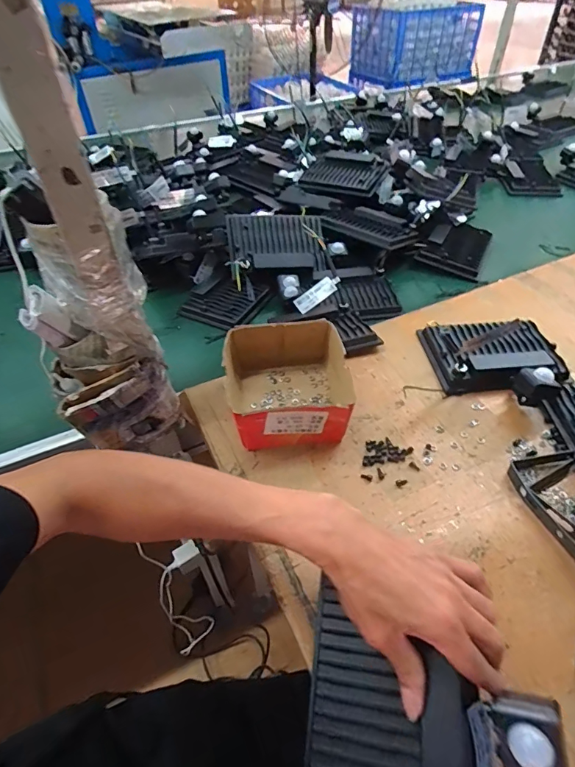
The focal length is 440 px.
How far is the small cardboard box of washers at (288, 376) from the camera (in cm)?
53.9
